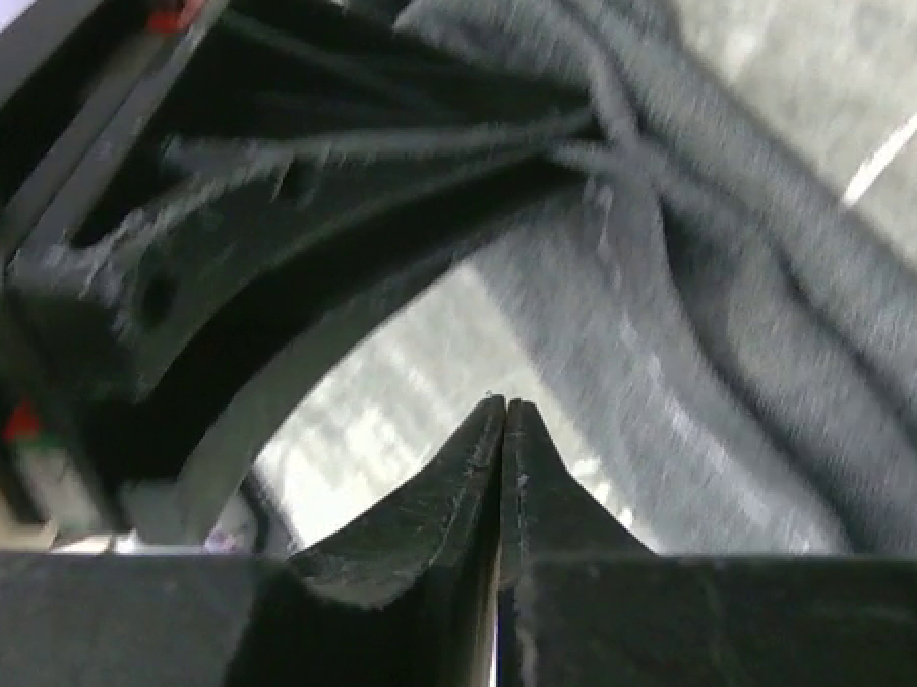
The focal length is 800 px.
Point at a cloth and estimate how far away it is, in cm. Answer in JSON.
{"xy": [777, 395], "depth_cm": 16.0}
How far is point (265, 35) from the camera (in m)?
0.153
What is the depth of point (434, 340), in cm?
28.7
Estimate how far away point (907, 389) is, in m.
0.154
